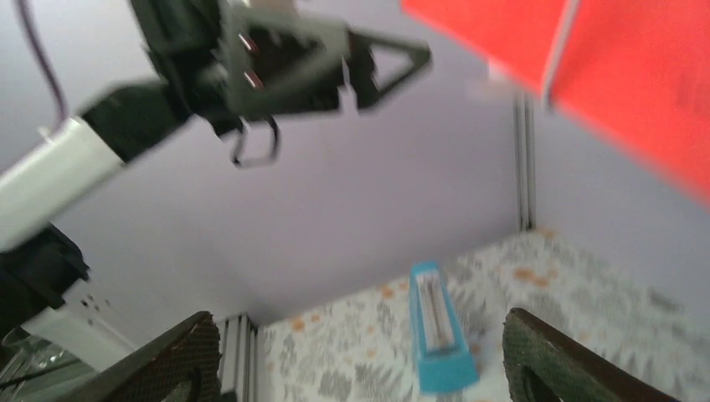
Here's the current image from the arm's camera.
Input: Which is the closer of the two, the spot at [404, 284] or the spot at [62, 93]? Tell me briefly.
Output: The nearer one is the spot at [62, 93].
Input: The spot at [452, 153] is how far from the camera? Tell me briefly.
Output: It's about 0.800 m away.
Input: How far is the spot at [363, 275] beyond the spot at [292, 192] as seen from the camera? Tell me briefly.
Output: 0.121 m, approximately.
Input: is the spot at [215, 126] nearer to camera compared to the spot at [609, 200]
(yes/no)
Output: Yes.
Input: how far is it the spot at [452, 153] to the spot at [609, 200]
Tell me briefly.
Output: 0.310 m or so.
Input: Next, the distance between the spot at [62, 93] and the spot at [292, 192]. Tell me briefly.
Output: approx 0.422 m
